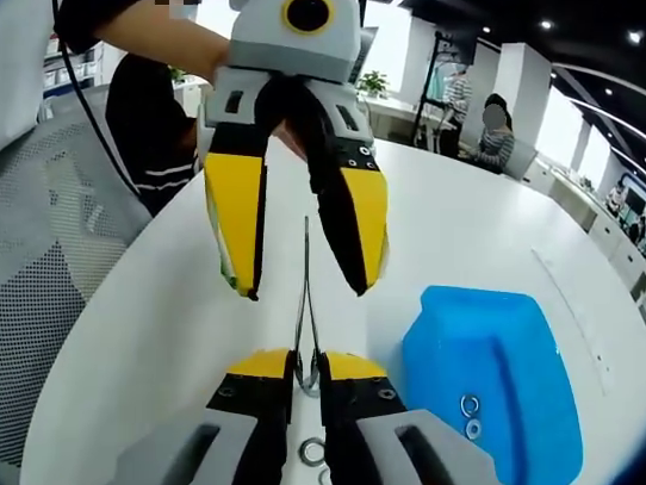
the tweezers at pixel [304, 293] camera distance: 7.6 in.
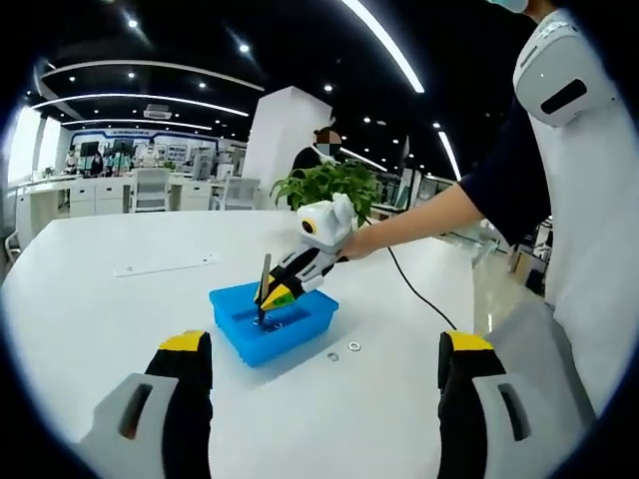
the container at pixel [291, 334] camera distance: 10.0 in.
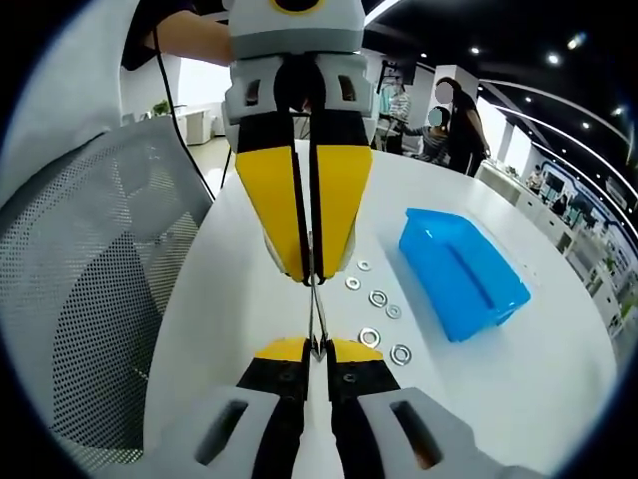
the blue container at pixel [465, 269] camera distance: 9.7 in.
